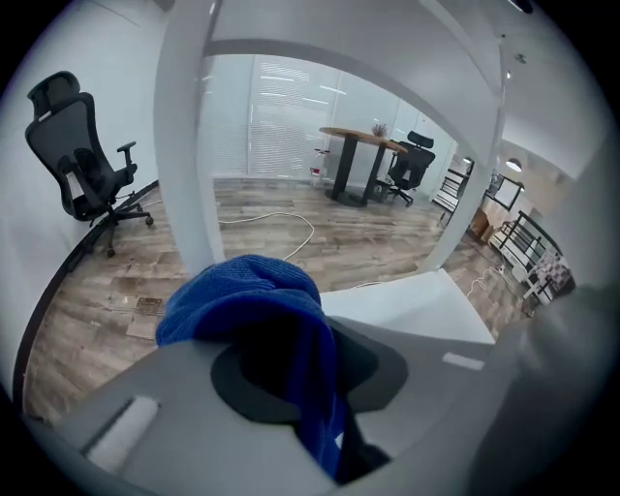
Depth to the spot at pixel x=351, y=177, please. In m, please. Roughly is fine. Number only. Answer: 2.34
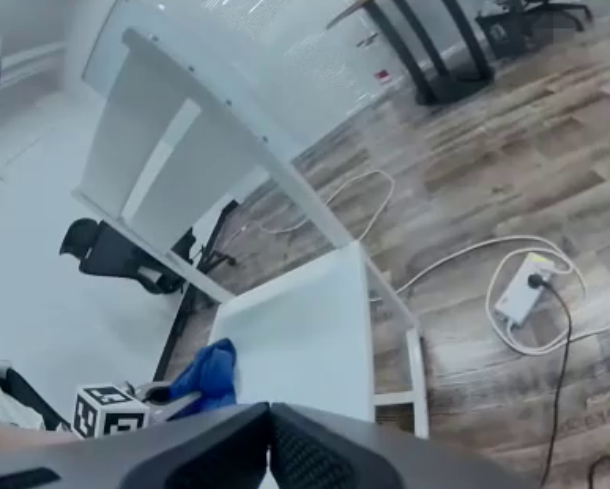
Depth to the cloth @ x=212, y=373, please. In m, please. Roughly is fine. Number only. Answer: 0.35
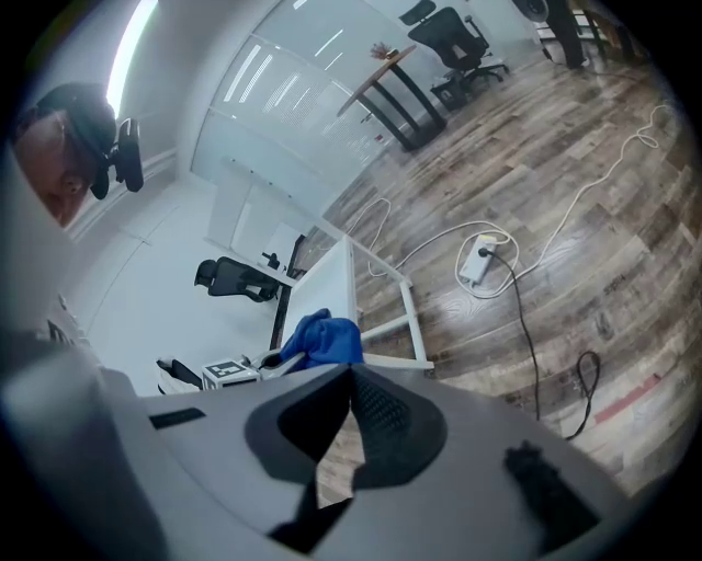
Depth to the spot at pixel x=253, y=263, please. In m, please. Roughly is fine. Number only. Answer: 0.63
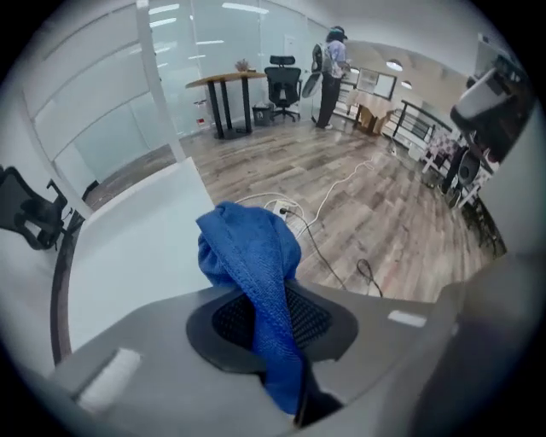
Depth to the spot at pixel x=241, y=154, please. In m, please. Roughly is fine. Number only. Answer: 1.22
